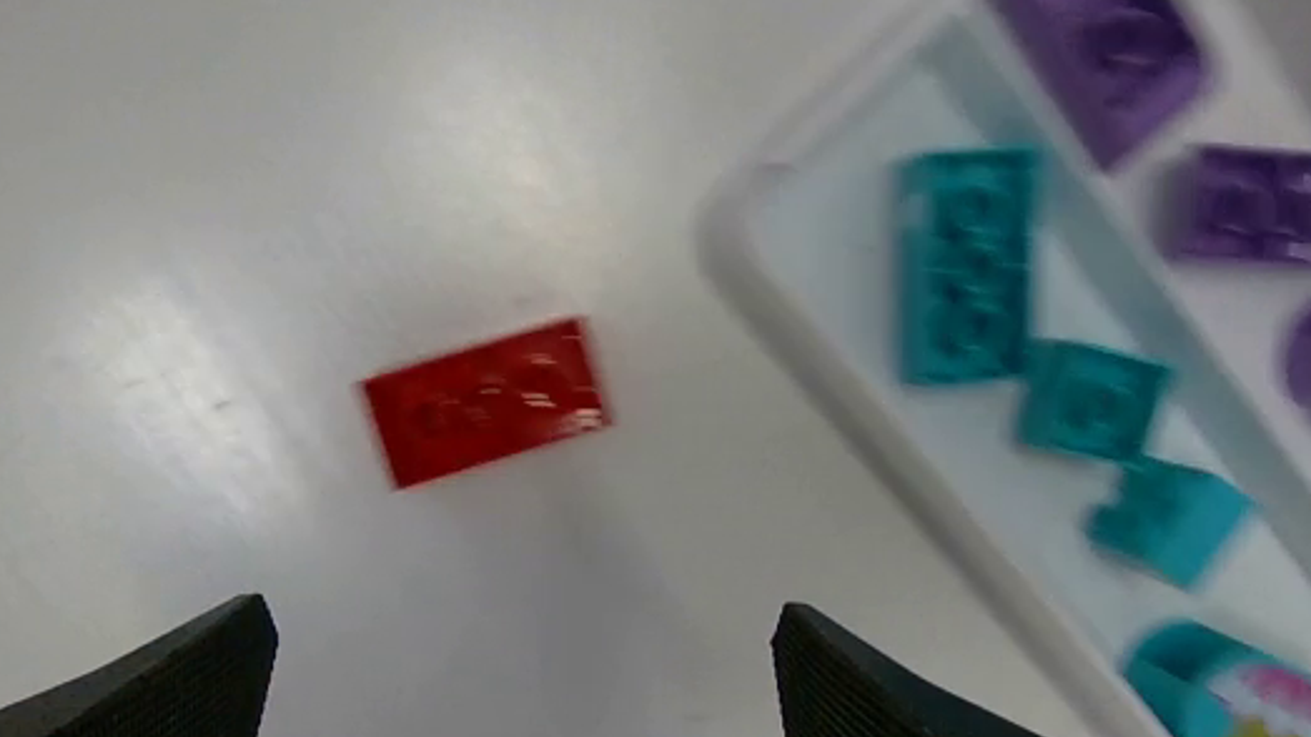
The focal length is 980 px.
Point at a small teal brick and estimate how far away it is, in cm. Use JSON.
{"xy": [966, 216], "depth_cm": 26.6}
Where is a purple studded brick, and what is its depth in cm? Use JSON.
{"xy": [1109, 43], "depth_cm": 26.1}
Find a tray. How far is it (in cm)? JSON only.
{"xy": [803, 256], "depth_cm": 27.9}
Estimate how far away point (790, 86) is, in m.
0.271
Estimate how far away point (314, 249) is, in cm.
27.1
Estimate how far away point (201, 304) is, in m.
0.272
